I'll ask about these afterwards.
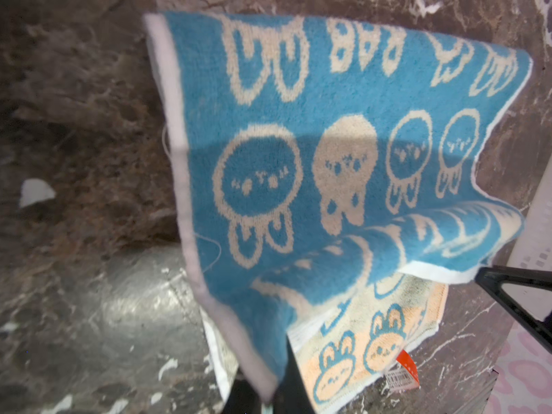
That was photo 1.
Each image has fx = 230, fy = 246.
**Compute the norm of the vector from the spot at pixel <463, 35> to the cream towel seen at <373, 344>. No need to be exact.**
0.24 m

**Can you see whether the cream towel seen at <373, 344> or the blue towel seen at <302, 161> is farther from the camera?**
The cream towel

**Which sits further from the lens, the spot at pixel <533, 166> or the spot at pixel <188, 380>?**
The spot at pixel <533, 166>

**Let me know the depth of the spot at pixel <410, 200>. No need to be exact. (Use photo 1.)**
0.18 m

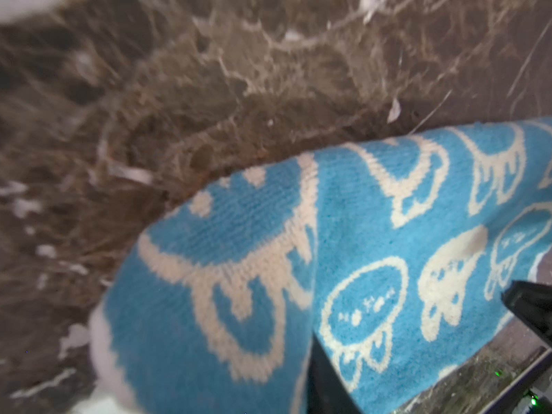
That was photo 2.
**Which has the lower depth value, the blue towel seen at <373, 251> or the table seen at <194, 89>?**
The table

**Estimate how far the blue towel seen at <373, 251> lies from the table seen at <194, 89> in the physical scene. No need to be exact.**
0.08 m

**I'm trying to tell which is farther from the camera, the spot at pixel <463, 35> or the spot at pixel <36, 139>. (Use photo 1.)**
The spot at pixel <463, 35>

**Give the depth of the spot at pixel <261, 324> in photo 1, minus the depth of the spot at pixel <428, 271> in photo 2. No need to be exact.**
-0.03 m

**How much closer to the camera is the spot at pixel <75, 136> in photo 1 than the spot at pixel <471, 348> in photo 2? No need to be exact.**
0.08 m

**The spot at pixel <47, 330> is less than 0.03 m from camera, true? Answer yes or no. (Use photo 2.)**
No

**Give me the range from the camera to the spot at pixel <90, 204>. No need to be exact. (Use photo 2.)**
0.06 m

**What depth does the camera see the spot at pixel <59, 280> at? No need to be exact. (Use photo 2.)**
0.06 m

